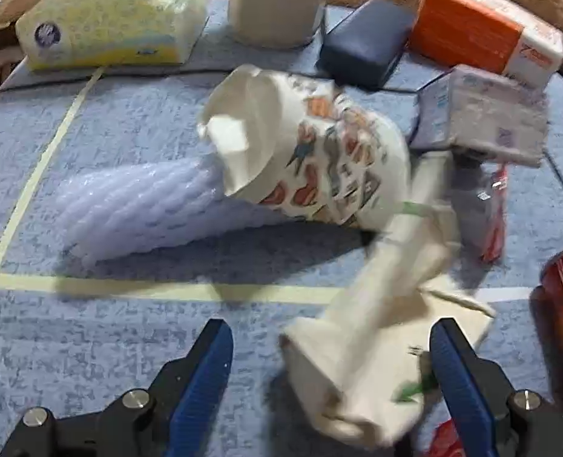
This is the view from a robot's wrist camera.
How far away does the white foam sleeve at pixel 141,212 sit from the point where this was shot?
4.9 inches

Depth estimate for the purple carton at pixel 487,115, please.
5.3 inches

What depth would a depth sensor at the camera report for the dark blue case at pixel 365,42?
9.3 inches

What's the as-the-crow-flies distance from the tissue pack at pixel 117,12 to the crumpled white paper bag at pixel 384,339?
9.4 inches

Say how far the dark blue case at pixel 365,42 is from the white foam sleeve at pixel 141,212.
7.8 inches

Distance between the orange-and-white pack at pixel 487,30 and the purple carton at pixel 487,115 please
6.7 inches

Is the orange-and-white pack at pixel 487,30 at a shallower depth than the crumpled white paper bag at pixel 384,339?
No

how far is it the patterned paper cup at pixel 311,151 to the surface at 551,323
5.5 inches

